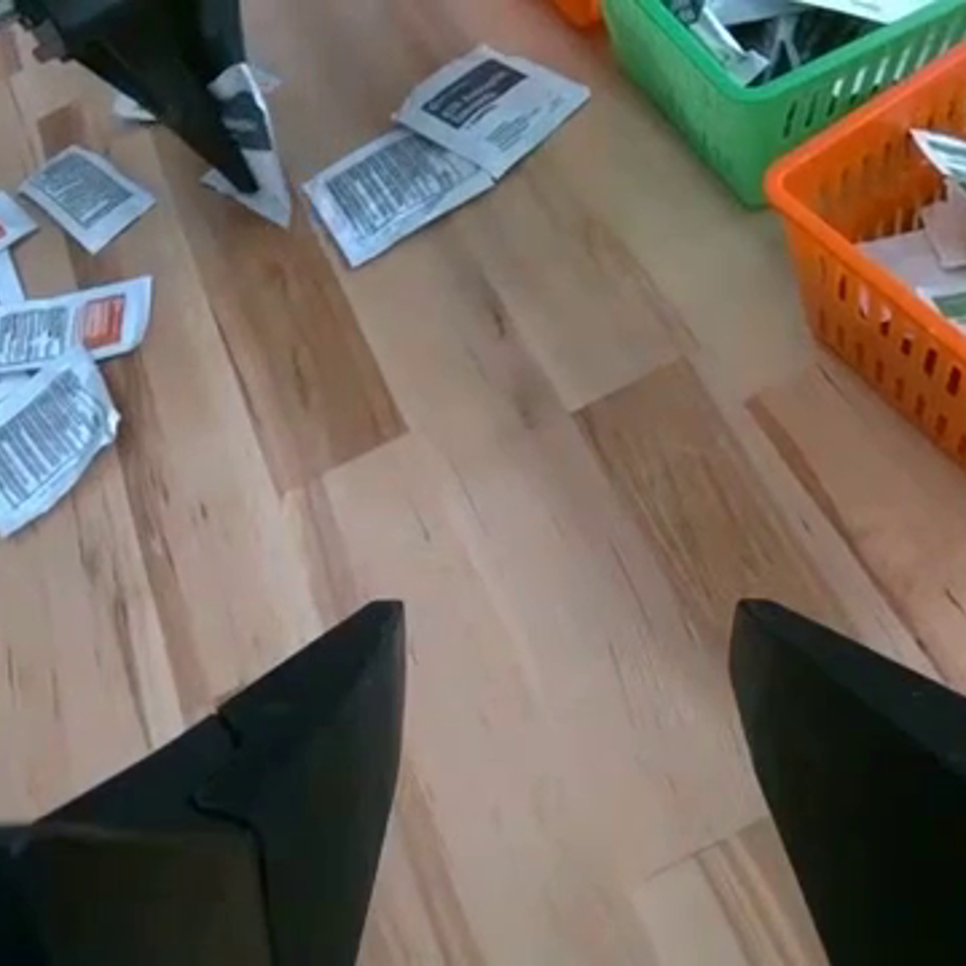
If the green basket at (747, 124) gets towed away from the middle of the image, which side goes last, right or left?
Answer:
Left
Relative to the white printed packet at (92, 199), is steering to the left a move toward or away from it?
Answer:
Toward
